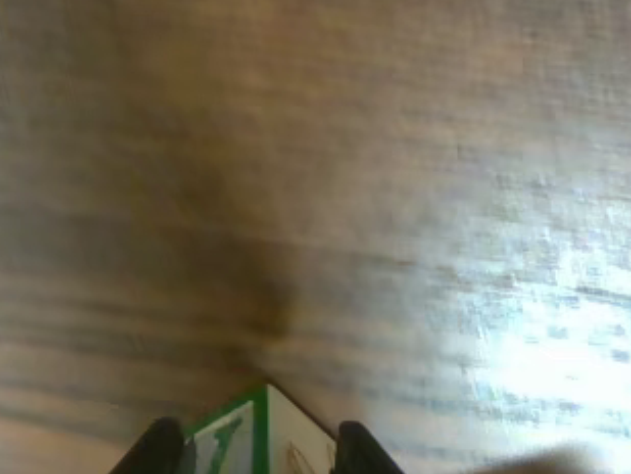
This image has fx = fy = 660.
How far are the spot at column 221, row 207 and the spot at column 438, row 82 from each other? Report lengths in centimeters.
3.4
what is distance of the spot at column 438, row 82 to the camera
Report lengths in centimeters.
8.8
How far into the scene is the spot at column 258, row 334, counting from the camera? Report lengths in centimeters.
10.7
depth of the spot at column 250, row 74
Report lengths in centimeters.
8.5
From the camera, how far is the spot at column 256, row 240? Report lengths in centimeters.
9.8
